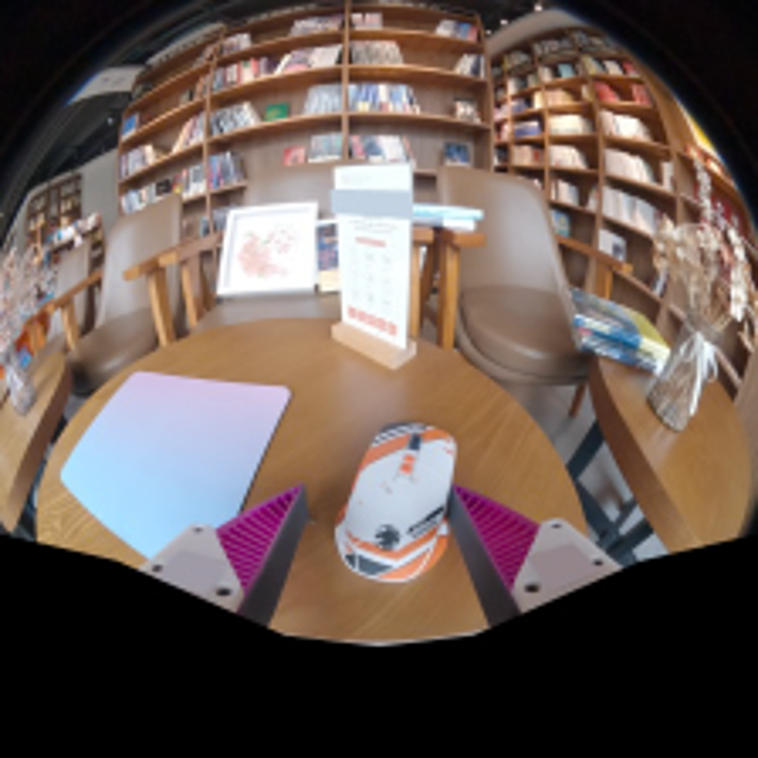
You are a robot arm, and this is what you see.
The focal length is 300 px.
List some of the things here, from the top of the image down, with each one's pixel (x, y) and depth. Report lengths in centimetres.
1. book: [323, 147], 125.6 cm
2. book: [455, 153], 137.8 cm
3. book: [292, 157], 143.0 cm
4. brown leather chair: [316, 181], 76.8 cm
5. book: [563, 225], 208.3 cm
6. book: [326, 241], 76.1 cm
7. white framed picture: [265, 248], 75.5 cm
8. brown leather chair: [516, 299], 76.1 cm
9. book: [593, 313], 37.8 cm
10. pink blue mouse pad: [167, 455], 21.3 cm

